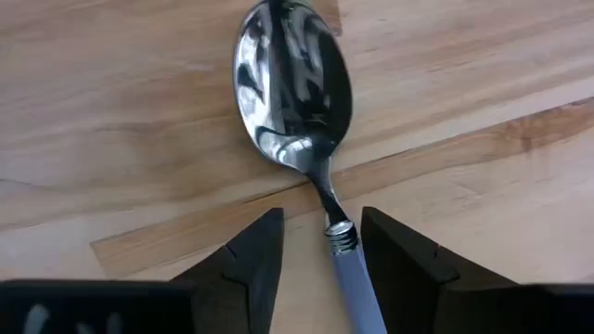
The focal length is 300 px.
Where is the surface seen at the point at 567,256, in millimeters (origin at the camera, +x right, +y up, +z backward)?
(126, -41, -140)

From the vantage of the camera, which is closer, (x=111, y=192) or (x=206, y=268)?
(x=206, y=268)

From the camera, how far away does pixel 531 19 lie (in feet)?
0.32

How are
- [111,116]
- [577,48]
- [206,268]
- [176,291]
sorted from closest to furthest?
1. [176,291]
2. [206,268]
3. [111,116]
4. [577,48]

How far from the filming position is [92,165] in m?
0.09

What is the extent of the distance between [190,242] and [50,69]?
62mm

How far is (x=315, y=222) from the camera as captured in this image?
10.6 cm

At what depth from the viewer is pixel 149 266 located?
0.324ft

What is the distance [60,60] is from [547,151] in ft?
0.54

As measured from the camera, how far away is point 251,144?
3.65 inches

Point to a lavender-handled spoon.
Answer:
(295,88)

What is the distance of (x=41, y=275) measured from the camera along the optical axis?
93 mm

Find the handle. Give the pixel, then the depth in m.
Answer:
(357, 288), 0.111 m

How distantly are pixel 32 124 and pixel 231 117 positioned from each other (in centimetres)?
5.2

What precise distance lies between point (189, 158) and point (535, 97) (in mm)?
123

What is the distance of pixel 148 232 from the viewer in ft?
0.31

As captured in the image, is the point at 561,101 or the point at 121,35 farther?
the point at 561,101

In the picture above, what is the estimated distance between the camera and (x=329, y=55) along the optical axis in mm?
84

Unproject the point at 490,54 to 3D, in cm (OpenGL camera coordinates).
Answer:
(6.4, 3.9, -9.9)
